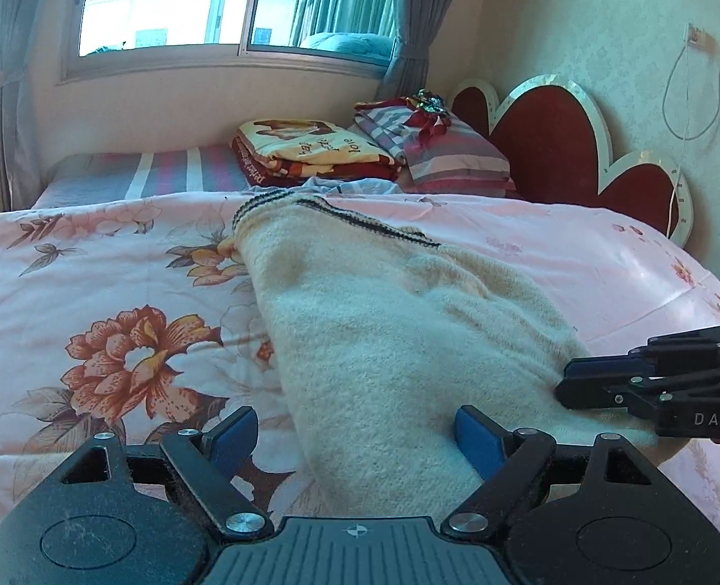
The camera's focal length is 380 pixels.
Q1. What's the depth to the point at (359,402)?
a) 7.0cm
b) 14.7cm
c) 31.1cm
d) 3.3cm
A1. b)

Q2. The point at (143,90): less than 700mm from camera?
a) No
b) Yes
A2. a)

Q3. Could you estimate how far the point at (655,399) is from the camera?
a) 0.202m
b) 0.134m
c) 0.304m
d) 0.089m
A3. b)

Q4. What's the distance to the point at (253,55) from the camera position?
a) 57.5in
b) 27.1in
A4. a)

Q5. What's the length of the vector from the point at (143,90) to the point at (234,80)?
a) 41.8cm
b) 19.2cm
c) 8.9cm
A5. a)

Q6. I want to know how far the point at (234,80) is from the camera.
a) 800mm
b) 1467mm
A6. b)

